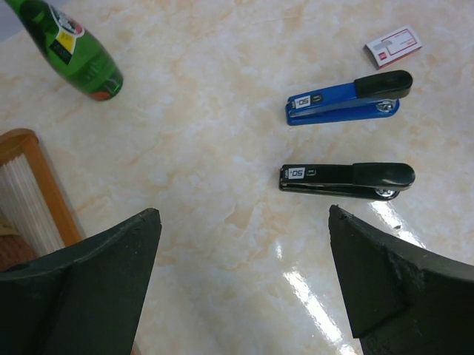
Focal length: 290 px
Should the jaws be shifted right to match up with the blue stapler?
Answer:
Yes.
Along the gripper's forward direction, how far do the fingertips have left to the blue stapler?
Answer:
That'd be 21.7 cm.
